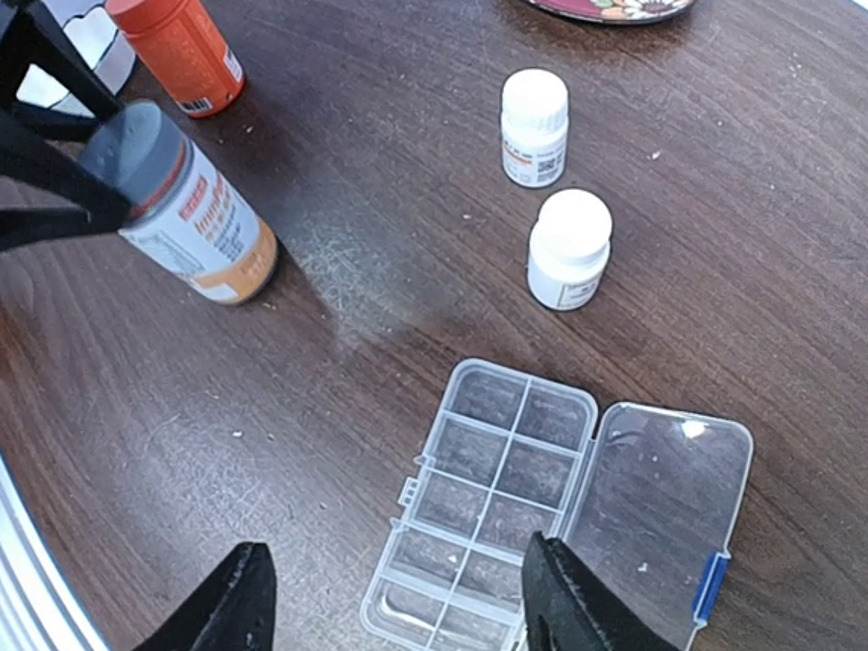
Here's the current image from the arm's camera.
Suppose you tipped the photo onto its side so its top edge faced right. Which of the white-and-orange labelled bottle @ <185, 213> or the orange bottle @ <178, 35> would sit nearer the left edge?
A: the orange bottle
B: the white-and-orange labelled bottle
B: the white-and-orange labelled bottle

Turned upside down by a half turn, would the image show the white-and-orange labelled bottle @ <185, 213> in its right half?
A: no
B: yes
B: yes

Suppose someone pokes the orange bottle @ <178, 35> so it slides right in the picture; does it go toward the centre or away from the centre of the frame?
A: toward the centre
B: away from the centre
A: toward the centre

In standard image coordinates, is the x value of the orange bottle @ <178, 35> greater than half the image width?
A: no
B: yes
A: no

